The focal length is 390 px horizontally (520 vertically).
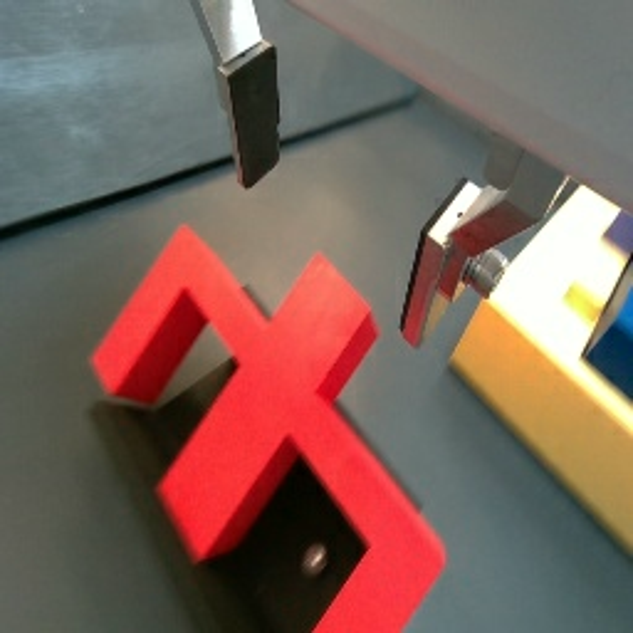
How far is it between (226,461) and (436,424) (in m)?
0.150

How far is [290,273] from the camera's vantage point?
29.7 centimetres

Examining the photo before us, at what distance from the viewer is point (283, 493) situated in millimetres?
197

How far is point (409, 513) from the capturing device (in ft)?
0.436

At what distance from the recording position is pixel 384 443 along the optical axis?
0.234 meters

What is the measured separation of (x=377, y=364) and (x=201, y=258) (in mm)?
138

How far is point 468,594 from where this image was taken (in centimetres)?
19.6

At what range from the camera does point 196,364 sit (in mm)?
235

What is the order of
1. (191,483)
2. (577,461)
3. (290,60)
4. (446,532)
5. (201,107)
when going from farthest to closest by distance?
(290,60), (201,107), (577,461), (446,532), (191,483)

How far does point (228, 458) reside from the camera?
0.155 metres

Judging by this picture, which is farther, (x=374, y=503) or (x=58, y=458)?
(x=58, y=458)

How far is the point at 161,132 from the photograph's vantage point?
1.029 ft

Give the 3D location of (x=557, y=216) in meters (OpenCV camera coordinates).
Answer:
(0.211, -0.064, 0.325)

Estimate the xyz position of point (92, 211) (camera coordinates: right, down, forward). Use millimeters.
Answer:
(-162, -59, 286)

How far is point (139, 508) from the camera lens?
0.492 ft

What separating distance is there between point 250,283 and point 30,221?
156mm

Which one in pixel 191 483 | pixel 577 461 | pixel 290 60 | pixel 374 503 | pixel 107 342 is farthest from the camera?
pixel 290 60

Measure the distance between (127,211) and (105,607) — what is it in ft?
0.685

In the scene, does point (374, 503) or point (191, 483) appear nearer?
point (374, 503)

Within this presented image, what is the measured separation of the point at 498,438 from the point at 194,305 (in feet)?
0.669

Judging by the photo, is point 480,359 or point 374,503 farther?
point 480,359

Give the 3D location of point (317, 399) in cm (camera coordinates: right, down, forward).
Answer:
(0.3, 2.4, 14.9)

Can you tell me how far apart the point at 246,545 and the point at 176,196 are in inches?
8.69
